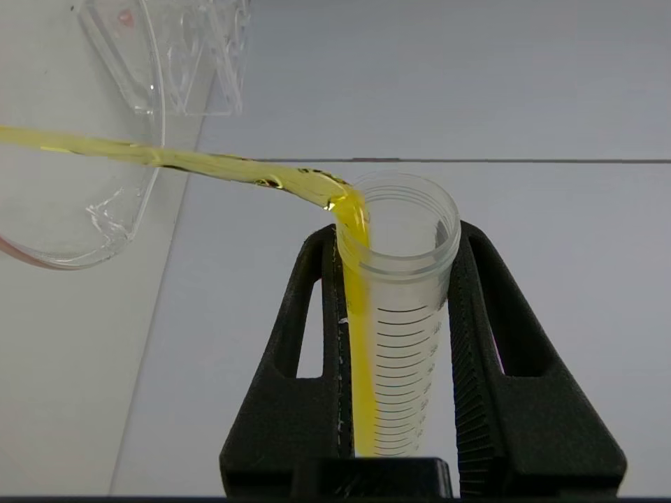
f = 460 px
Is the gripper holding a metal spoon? No, it isn't.
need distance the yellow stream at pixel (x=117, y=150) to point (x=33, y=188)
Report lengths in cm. about 8.4 cm
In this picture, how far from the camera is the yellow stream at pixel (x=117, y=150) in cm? about 30.9 cm
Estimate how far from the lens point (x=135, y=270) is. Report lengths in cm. about 33.7 cm
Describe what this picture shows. A black gripper holds a clear ribbed-rim tube with dark graduation lines, with a translucent yellow strip or stream running into it and clear plastic items at the upper left.
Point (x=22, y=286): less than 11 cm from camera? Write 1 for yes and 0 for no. 0
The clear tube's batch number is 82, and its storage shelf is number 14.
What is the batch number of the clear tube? The clear tube's batch number is 82.
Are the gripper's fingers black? Yes, they are.
